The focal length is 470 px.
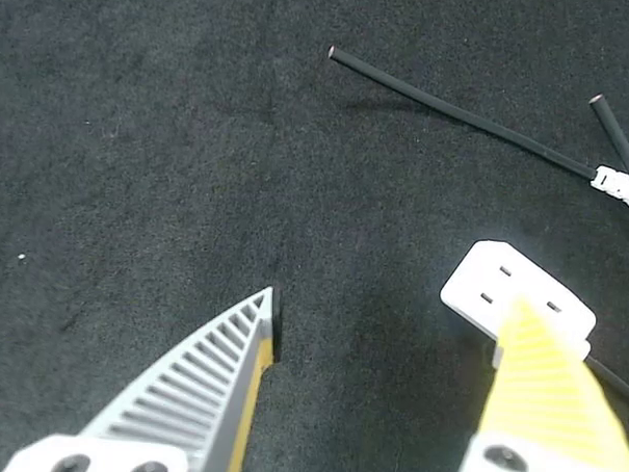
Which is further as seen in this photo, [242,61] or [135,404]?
[242,61]

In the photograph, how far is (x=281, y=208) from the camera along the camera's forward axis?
0.198 metres

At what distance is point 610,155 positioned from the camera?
0.212 metres

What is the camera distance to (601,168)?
20.4cm

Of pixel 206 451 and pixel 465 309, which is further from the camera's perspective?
pixel 465 309

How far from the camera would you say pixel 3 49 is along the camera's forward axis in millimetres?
213

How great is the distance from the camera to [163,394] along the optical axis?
0.309 ft

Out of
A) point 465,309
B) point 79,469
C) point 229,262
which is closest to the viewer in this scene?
point 79,469

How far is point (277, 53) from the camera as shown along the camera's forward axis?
21.7 centimetres

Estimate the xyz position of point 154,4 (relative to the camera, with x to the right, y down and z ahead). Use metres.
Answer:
(-0.076, -0.109, 0.221)

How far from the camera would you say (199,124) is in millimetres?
207

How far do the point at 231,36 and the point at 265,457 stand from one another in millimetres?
180

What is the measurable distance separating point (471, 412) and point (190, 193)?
141mm

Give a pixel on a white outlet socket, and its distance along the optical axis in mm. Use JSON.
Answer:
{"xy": [505, 286], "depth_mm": 171}

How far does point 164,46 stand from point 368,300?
14.7 centimetres

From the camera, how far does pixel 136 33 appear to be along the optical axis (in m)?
0.217

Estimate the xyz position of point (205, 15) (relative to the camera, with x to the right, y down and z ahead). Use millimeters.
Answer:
(-51, -104, 221)

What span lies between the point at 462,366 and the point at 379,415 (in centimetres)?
3.7
